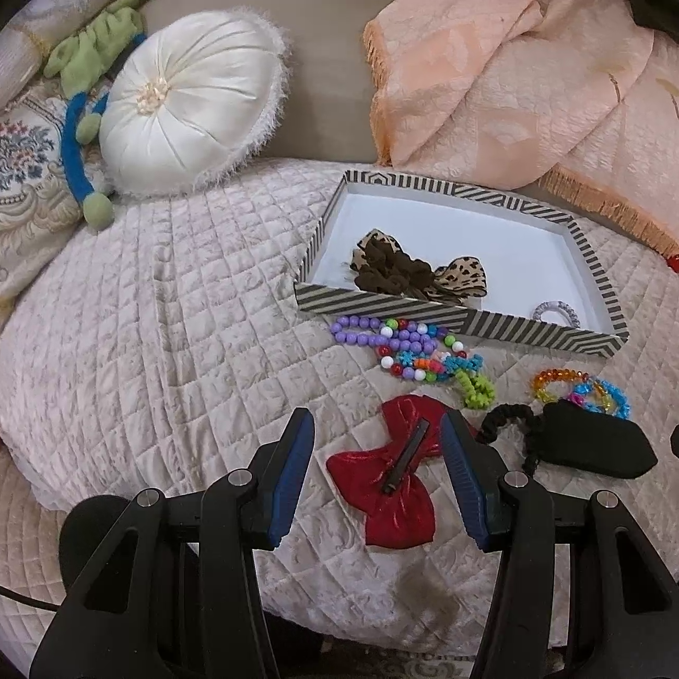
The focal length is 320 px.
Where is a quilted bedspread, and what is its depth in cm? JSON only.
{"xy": [160, 350], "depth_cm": 24.5}
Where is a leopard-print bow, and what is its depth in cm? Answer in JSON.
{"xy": [384, 269], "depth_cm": 27.3}
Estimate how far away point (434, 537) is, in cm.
18.1
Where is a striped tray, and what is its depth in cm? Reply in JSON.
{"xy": [314, 298], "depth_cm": 27.0}
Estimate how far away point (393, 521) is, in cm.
17.0
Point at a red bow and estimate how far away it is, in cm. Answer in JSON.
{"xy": [401, 519], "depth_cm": 17.1}
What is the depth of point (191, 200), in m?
0.407
